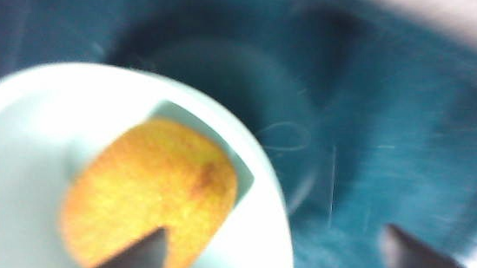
If the gripper stays put, must the bowl located at (57,114) move to the right to align with it? Yes or no?

Yes.

Across the image, toward the dark tray located at (384,122), which way does the bowl located at (57,114) need to go? Left or right?

Right.

